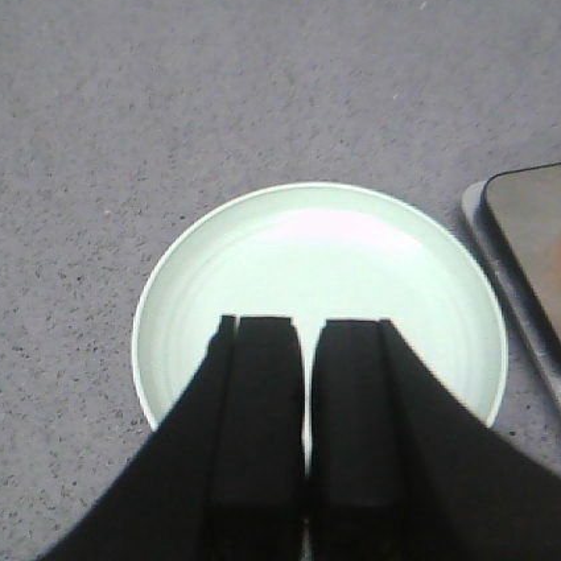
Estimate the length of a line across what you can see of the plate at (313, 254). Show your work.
Actual size ≈ 19.9 cm
Opposite edges: (137, 305), (496, 302)
Size in the image = √((496 - 137)² + (305 - 302)²) = 359 px
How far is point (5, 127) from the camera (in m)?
0.476
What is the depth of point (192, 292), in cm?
38.3
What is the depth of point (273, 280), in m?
0.393
